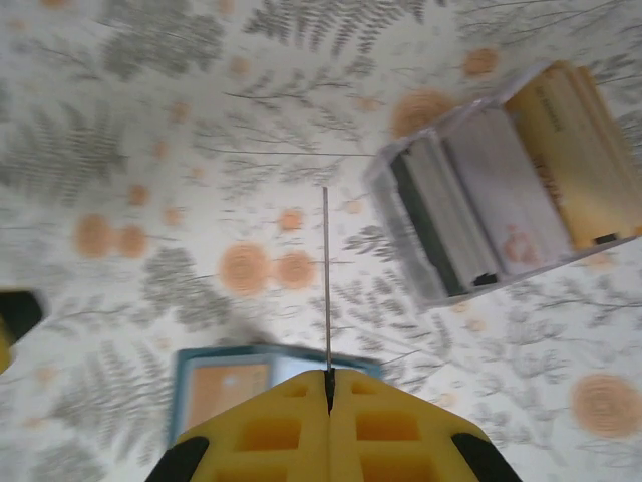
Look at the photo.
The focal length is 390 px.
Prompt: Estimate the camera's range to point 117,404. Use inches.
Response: 12.9 in or so.

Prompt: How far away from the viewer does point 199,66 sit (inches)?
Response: I'd say 12.8 in.

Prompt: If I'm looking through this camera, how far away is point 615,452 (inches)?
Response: Roughly 9.5 in.

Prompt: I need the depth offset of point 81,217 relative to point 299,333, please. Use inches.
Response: Estimated 2.0 in.

